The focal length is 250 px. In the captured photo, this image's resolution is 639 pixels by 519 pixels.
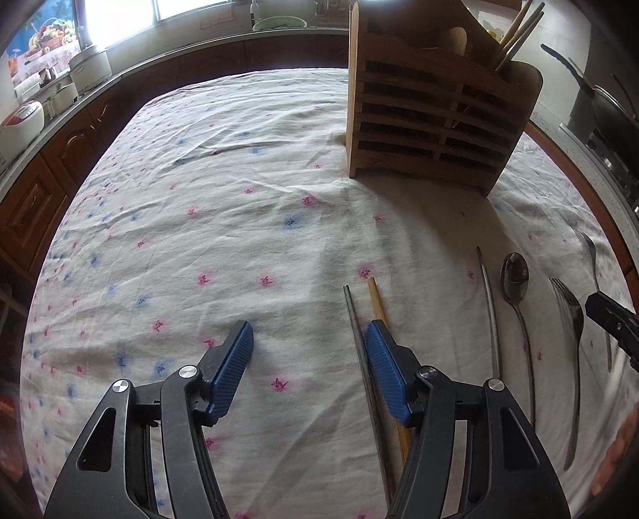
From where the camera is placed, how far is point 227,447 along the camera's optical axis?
0.089 m

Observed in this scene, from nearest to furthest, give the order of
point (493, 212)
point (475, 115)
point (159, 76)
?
point (475, 115), point (493, 212), point (159, 76)

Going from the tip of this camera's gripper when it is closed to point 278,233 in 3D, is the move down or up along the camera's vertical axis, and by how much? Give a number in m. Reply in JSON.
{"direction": "up", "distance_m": 0.053}

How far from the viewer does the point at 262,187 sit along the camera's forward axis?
18.0cm

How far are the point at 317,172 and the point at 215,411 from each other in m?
0.177

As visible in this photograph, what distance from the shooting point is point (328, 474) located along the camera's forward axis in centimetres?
8.3

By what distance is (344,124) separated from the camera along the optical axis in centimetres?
23.8

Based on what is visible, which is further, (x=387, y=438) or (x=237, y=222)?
(x=237, y=222)

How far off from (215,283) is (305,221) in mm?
70

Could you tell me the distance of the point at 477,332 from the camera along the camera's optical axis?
0.386 feet

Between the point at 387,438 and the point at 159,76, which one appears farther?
the point at 159,76

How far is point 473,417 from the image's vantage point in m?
0.058

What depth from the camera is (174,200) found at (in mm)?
177

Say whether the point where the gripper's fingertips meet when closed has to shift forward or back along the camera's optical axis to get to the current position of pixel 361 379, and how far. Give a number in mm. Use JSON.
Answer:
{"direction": "back", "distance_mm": 22}

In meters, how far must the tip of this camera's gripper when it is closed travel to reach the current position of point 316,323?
0.008

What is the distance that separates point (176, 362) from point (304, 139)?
8.42 inches

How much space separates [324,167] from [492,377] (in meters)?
0.196

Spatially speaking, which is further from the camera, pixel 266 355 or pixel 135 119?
pixel 135 119

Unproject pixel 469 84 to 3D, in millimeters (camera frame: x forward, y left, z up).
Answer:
(105, -108, 118)

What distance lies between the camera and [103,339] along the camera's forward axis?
0.374ft

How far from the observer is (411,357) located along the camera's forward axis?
0.085 metres

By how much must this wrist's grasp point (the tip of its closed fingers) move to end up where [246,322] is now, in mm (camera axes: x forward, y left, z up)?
(-16, 30, 5)

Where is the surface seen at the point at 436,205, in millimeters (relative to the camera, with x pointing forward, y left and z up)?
(172, -102, 45)

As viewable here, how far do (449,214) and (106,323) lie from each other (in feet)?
0.852

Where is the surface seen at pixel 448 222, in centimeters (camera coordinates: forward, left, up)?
(16.3, -10.6, 3.0)

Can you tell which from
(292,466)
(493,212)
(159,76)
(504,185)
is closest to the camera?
(292,466)

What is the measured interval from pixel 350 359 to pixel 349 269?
2.04 inches
